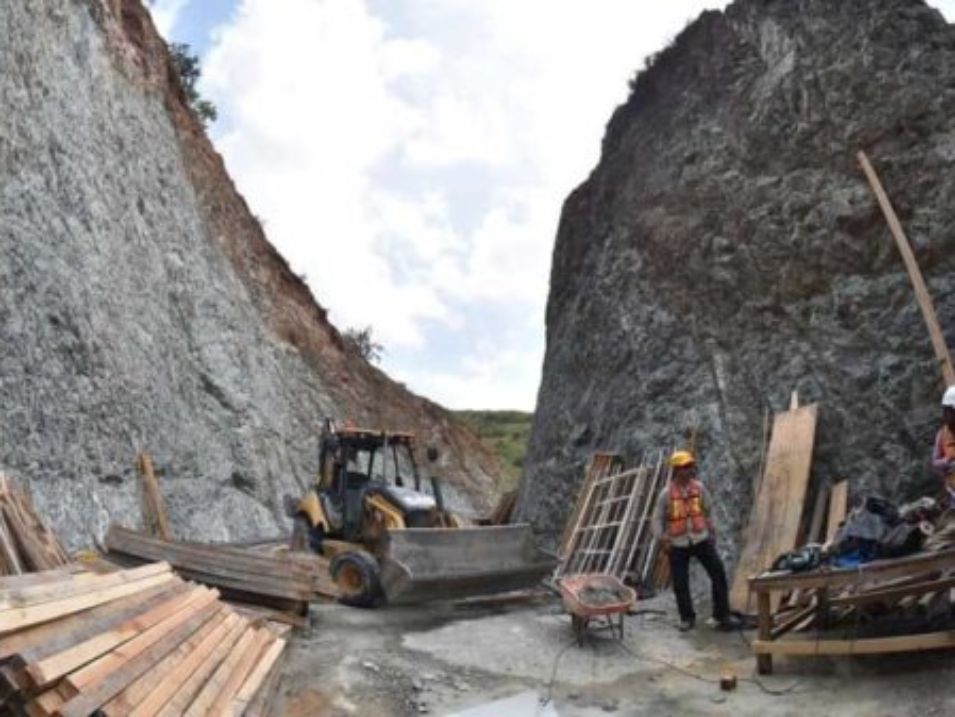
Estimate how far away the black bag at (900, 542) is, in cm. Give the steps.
Edge pixels: (881, 557), (919, 525)
Actual size ≈ 36.4 cm
Apparent size = √((919 - 881)² + (557 - 525)²) = 50 px
Focal length ≈ 970 px
Depth = focal length · actual size / apparent size = 970 · 36.4 / 50 = 706.2 cm
